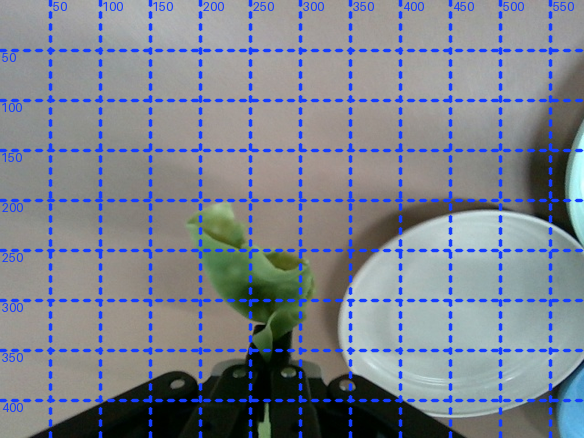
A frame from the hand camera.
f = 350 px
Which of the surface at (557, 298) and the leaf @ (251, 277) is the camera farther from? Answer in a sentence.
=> The surface at (557, 298) is further away.
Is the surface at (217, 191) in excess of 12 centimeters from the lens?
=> Yes.
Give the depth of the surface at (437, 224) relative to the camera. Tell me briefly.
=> About 25.4 centimeters from the camera.
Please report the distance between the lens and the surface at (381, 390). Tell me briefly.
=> Maybe 10.8 centimeters.
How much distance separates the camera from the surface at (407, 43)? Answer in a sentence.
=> The surface at (407, 43) sits about 22.9 centimeters away.
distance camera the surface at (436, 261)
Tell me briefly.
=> Somewhere near 27.5 centimeters.
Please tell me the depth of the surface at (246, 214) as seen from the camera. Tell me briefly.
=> 28.2 centimeters, roughly.
